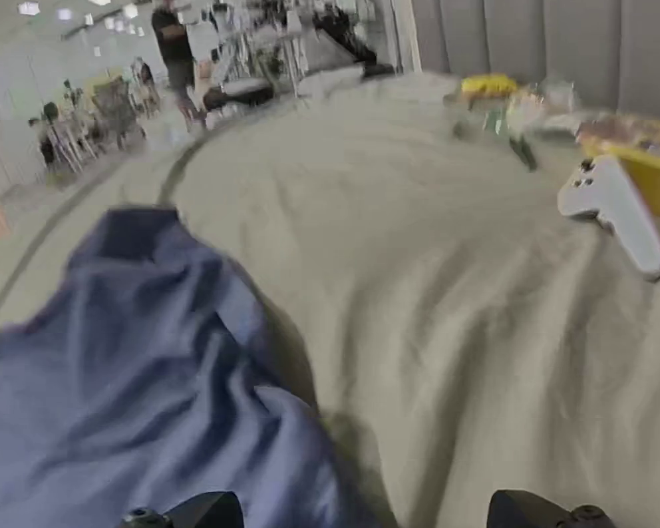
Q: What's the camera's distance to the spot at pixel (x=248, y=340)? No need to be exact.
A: Roughly 0.20 m
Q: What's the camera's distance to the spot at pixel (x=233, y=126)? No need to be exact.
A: Roughly 0.80 m
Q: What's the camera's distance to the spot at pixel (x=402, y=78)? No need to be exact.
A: Roughly 0.90 m
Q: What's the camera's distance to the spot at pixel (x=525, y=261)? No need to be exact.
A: Roughly 0.23 m
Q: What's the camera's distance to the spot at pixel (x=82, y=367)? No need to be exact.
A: Roughly 0.20 m
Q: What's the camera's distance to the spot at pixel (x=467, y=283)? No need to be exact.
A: Roughly 0.23 m
